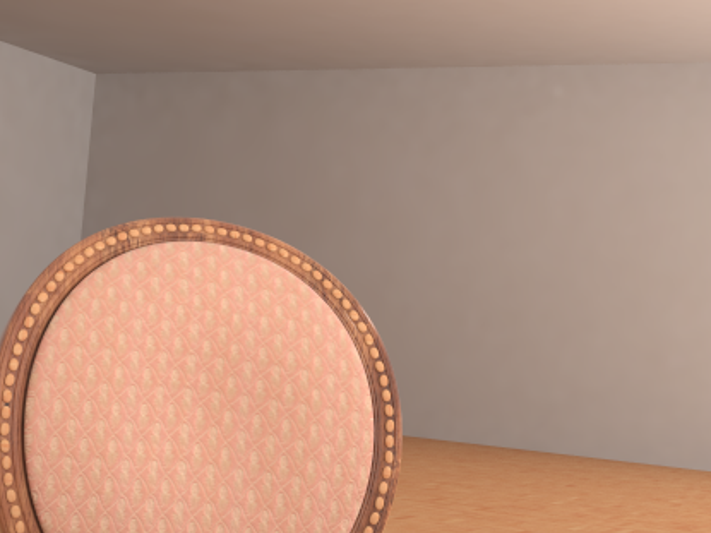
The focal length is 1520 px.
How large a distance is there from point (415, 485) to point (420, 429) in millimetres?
6446

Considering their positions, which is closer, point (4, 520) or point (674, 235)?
point (4, 520)

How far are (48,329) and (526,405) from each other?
48.9 ft

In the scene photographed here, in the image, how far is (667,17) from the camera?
13.8 meters

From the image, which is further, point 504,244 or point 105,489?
point 504,244

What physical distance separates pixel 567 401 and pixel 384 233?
2727 millimetres

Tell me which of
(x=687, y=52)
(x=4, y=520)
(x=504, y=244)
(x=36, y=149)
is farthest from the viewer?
(x=36, y=149)

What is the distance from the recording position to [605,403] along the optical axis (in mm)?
15664

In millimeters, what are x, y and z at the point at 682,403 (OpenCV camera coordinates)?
(3182, 1352, 15349)

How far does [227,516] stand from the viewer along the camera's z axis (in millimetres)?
1336

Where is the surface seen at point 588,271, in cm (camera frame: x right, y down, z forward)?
(235, 6, 1586)

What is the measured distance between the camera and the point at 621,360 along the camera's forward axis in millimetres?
15641

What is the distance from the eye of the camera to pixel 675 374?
15.4m

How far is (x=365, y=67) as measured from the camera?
1703 cm

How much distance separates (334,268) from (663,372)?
3.77 meters

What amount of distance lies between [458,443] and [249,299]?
14.8m

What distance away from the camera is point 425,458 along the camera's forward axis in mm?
12979

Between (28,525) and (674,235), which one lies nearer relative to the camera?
(28,525)

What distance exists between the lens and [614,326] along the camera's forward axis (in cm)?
1570

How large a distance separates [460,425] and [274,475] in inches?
592

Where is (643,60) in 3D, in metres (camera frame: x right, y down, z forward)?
(2.84, -2.05, 15.68)

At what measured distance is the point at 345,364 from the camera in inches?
55.0

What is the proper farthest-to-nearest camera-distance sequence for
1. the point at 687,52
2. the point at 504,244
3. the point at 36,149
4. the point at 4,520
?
the point at 36,149, the point at 504,244, the point at 687,52, the point at 4,520
